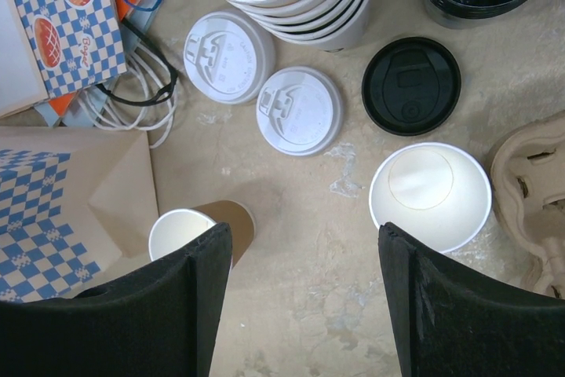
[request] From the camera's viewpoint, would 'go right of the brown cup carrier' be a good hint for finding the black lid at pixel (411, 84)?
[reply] no
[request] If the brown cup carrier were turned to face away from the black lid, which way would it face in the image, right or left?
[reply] right
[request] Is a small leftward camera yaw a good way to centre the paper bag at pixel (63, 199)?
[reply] yes
